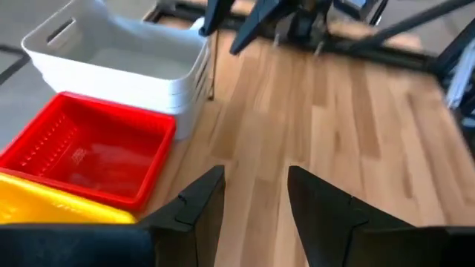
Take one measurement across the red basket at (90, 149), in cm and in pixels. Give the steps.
True size ≈ 16.2 cm
Edges: (25, 128), (161, 166)
Size in pixels = √((161 - 25)² + (166 - 128)²) = 141 px
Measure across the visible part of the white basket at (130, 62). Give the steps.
True size ≈ 21.5 cm
Edges: (44, 22), (200, 82)
Size in pixels = √((200 - 44)² + (82 - 22)²) = 167 px
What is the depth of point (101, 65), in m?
0.403
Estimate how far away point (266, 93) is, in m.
0.506
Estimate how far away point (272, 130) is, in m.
0.448
